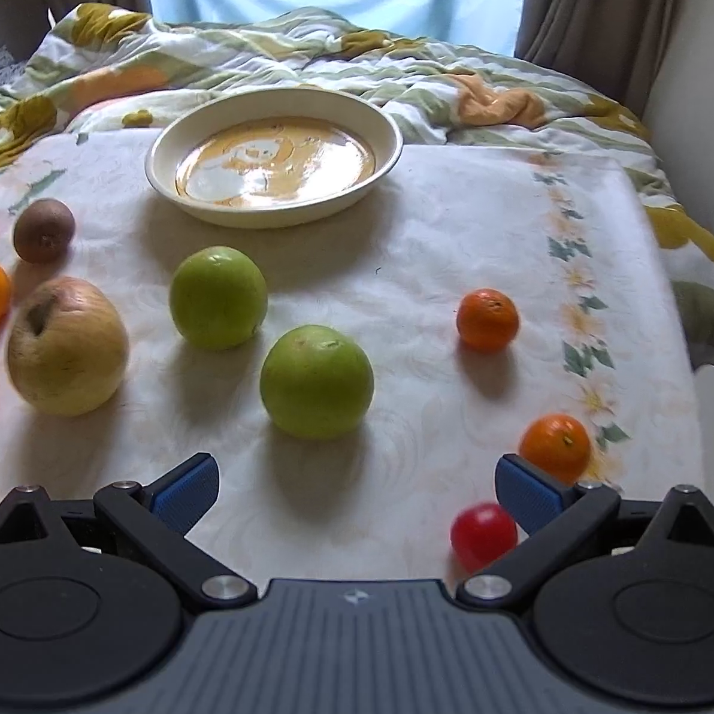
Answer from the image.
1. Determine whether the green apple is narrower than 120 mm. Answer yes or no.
Yes
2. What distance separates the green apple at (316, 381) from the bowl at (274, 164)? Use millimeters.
220 mm
